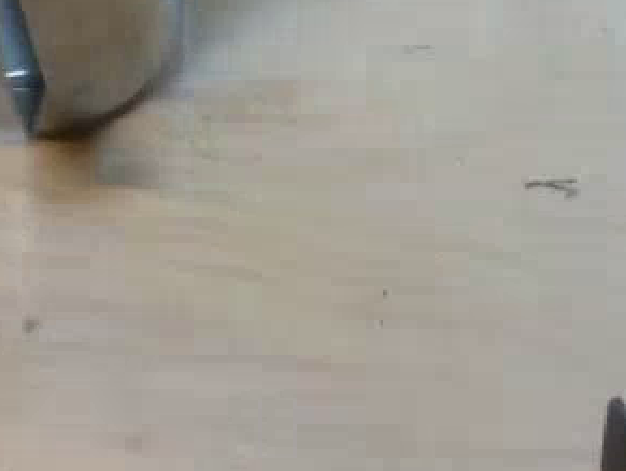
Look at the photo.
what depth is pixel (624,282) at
31.5 cm.
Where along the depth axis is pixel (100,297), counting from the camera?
31.2 cm.
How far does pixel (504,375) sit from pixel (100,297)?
9.6 cm.
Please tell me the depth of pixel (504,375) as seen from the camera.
30.2 cm.
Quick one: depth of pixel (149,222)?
32.4 cm.
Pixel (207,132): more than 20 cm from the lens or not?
Yes.
